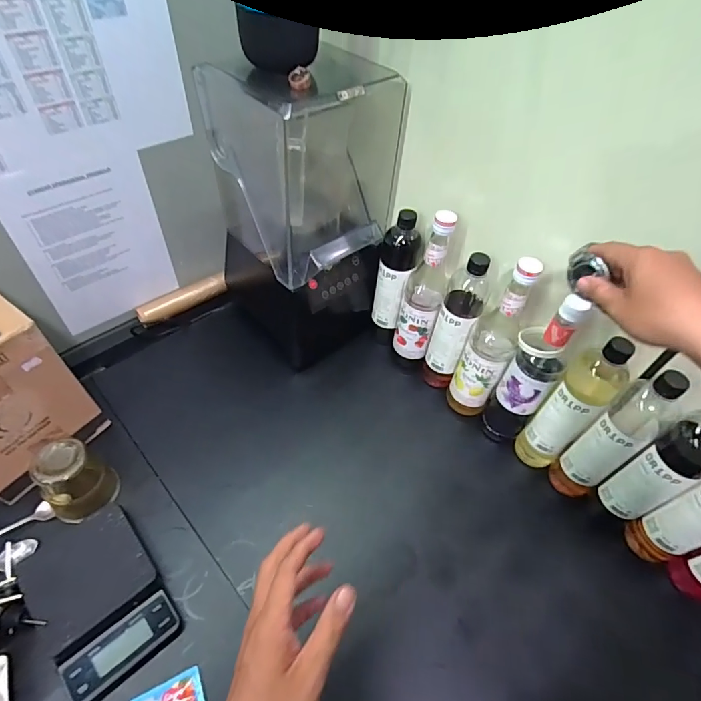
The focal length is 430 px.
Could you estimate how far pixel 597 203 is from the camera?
51.4 cm

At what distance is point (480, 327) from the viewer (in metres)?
0.665

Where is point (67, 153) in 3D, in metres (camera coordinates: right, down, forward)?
(-0.407, -0.283, 0.618)

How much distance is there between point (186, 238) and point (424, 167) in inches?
18.87

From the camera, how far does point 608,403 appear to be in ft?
1.851

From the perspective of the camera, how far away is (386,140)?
65.9 cm

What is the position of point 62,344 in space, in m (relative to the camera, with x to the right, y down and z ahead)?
(-0.533, -0.012, 0.794)

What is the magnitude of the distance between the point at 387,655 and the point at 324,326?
545mm

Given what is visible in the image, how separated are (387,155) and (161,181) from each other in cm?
39.3

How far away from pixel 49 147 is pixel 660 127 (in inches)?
29.67

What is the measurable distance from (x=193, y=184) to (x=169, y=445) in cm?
46.8

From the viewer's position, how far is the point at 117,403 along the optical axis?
75.7 centimetres

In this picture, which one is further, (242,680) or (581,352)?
(581,352)

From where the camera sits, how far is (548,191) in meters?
0.553

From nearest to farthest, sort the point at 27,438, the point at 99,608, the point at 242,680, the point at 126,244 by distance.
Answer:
the point at 242,680 → the point at 99,608 → the point at 27,438 → the point at 126,244

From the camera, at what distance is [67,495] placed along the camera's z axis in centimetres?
62.4

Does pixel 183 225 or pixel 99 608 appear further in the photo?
pixel 183 225

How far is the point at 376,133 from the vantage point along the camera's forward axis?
0.671m

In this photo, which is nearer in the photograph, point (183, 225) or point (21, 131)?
point (21, 131)

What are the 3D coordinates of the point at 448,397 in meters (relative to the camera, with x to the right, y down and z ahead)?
(0.180, 0.086, 0.783)

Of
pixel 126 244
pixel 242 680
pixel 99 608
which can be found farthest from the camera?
pixel 126 244

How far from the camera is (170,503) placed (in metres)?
0.636

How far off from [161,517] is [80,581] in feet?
0.378
